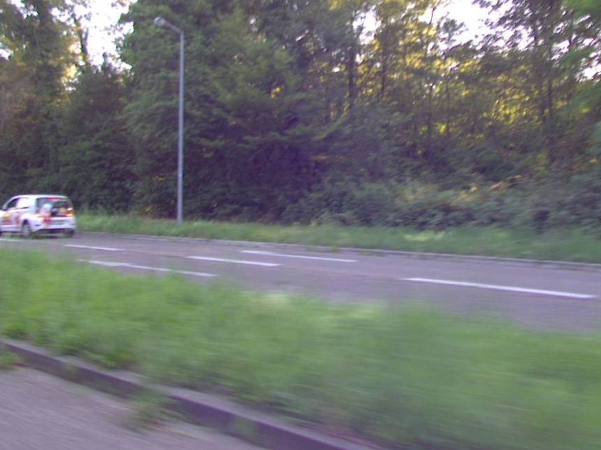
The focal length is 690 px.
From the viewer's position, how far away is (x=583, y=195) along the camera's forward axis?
62.2 ft

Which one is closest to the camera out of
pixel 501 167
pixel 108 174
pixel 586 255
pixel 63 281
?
pixel 63 281

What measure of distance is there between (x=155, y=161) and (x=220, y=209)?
15.9 feet

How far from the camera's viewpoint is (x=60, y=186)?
39.4 metres

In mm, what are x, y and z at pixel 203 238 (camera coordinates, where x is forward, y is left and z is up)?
(22305, 3055, -406)

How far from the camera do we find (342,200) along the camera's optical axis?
26.0 meters

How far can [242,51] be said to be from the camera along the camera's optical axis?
25.4m

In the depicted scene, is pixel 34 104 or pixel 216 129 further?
pixel 34 104

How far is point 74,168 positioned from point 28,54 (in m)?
7.20

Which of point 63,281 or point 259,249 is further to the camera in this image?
point 259,249

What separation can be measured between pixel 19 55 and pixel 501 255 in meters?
37.8

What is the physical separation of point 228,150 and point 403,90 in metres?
20.4

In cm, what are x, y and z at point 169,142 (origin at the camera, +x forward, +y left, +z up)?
(2689, 498, 311)

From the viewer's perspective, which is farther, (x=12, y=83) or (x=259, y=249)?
(x=12, y=83)

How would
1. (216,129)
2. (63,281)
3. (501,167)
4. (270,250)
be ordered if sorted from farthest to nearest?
1. (501,167)
2. (216,129)
3. (270,250)
4. (63,281)

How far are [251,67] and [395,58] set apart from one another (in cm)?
1530

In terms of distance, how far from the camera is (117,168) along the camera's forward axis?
34.8m

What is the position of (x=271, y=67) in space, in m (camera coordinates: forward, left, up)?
(25.35, 1.05, 5.62)

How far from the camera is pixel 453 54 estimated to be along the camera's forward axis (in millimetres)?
36326

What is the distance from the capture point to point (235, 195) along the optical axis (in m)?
28.7

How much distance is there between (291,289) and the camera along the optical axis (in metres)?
10.9

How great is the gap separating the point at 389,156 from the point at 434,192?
236 centimetres

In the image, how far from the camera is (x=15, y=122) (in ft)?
151
